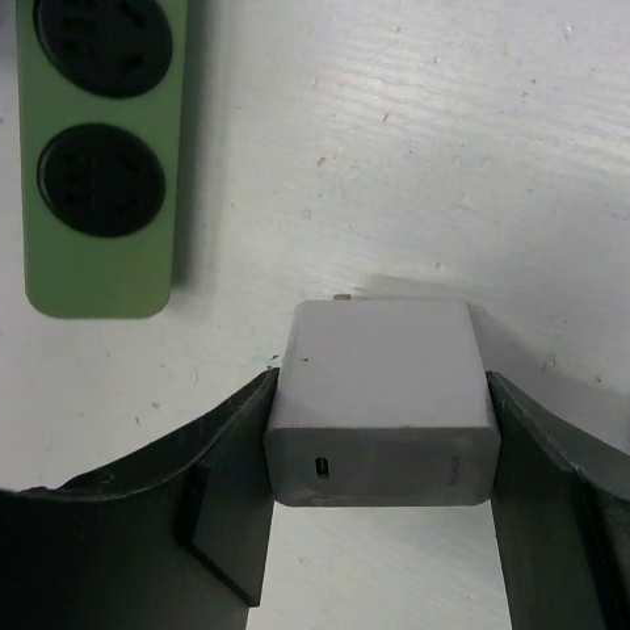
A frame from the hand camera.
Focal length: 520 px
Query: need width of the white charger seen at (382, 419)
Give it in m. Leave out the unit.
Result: 0.052
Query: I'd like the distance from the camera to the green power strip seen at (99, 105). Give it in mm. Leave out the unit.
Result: 168
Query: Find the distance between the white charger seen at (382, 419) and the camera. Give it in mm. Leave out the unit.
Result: 120
